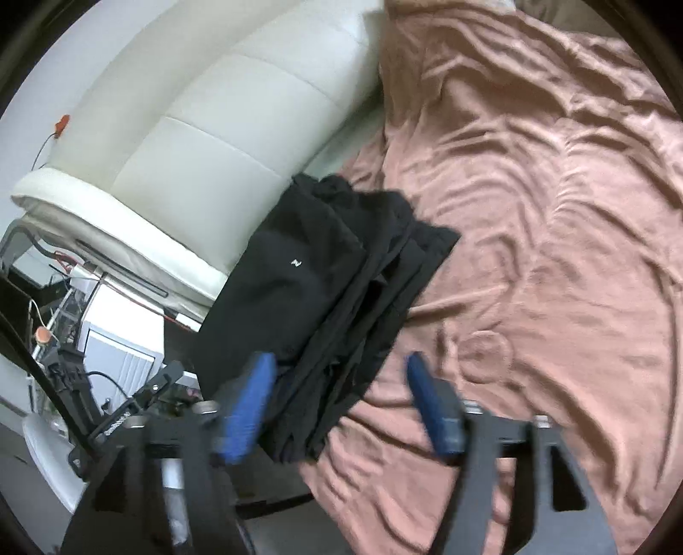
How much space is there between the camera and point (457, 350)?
0.28 metres

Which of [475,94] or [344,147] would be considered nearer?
[475,94]

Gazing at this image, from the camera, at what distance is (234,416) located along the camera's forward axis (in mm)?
77

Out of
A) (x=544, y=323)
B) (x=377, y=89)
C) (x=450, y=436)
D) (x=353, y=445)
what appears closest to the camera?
(x=450, y=436)

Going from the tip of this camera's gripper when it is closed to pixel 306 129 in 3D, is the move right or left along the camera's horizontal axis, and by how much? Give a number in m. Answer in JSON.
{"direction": "left", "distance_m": 0.062}

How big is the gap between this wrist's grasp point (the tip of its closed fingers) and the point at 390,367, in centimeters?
19.5

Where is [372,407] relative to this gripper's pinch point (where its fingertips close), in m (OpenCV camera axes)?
(0.042, 0.109, 0.168)

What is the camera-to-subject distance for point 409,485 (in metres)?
0.23

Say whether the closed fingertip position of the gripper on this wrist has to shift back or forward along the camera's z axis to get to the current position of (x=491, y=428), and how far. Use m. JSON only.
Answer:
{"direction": "back", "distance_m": 0.065}

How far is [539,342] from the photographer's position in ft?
0.71

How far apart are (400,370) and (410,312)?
0.08 m

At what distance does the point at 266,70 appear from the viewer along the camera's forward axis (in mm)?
373

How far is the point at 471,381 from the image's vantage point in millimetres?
248

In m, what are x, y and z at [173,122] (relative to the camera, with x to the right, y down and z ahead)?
(-0.313, -0.316, 0.354)

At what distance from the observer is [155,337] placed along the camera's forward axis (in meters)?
0.49

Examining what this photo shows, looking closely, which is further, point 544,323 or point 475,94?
point 475,94

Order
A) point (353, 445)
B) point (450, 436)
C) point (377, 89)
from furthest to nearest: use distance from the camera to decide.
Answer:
point (377, 89)
point (353, 445)
point (450, 436)

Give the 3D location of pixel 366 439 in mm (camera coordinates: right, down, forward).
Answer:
(36, 186, 284)

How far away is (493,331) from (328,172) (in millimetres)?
453

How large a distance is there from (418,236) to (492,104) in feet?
0.89

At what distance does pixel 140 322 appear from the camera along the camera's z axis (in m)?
0.48

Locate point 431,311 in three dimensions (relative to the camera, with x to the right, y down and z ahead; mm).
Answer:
(118, 28, 314)

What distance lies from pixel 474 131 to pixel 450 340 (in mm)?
325

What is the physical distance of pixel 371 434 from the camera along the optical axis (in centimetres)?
28.4

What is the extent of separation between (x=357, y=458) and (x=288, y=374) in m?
0.14

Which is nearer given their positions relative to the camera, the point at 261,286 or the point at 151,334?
the point at 261,286
